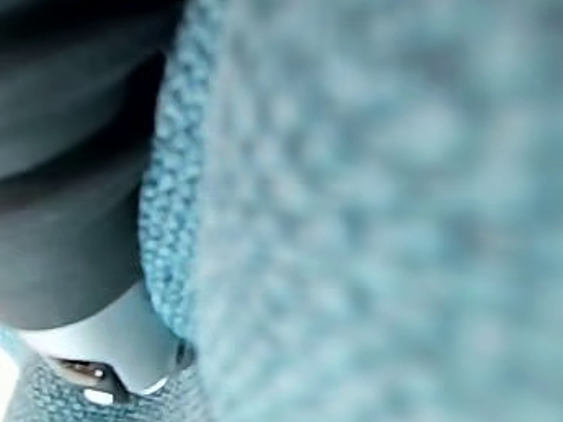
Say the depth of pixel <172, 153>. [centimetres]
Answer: 6.7
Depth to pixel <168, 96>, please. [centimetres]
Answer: 6.2
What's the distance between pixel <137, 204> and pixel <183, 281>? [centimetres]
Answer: 1.7
